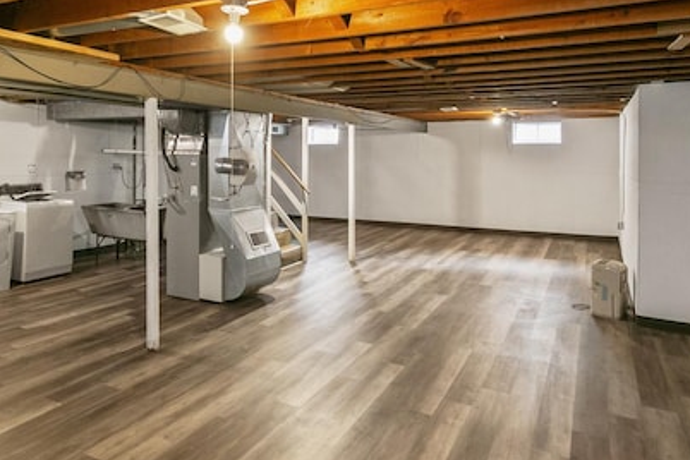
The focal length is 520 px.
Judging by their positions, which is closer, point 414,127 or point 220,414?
point 220,414

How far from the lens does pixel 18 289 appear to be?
5.47 meters

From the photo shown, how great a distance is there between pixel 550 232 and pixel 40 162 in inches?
332

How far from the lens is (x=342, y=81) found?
15.9 feet

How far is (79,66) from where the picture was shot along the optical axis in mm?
3098

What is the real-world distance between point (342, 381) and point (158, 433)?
123 centimetres

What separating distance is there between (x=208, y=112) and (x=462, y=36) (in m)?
2.98

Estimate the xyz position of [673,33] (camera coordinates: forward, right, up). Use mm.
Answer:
(2772, 1666, 1010)

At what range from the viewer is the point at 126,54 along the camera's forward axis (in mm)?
3469

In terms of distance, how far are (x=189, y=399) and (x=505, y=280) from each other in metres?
4.36

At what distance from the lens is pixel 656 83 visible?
4.67 m

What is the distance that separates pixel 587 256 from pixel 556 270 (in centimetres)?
121

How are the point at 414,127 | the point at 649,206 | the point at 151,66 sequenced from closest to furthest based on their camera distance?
the point at 151,66 < the point at 649,206 < the point at 414,127

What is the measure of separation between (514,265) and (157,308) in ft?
16.5

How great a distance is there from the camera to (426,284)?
6234mm

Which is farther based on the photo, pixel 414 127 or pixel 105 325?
pixel 414 127

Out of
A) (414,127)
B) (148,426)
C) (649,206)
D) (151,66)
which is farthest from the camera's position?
(414,127)

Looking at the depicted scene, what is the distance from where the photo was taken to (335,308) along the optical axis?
17.0 feet

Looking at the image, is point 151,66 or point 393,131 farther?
point 393,131

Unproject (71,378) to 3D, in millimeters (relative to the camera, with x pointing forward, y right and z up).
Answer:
(3374, -1814, -978)

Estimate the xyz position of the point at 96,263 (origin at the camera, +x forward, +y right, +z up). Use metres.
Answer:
(6.87, -3.37, -0.45)

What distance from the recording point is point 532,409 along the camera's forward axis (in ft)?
10.6

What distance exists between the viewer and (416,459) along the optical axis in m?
2.67
